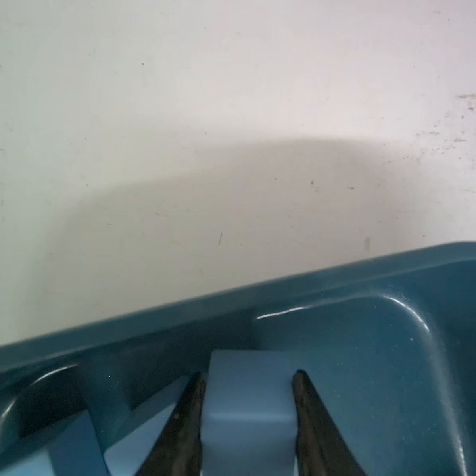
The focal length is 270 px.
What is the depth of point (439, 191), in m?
0.15
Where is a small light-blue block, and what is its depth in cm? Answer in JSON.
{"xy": [248, 410], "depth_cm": 7.3}
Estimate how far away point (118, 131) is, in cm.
14.0
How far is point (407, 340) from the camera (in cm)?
14.0
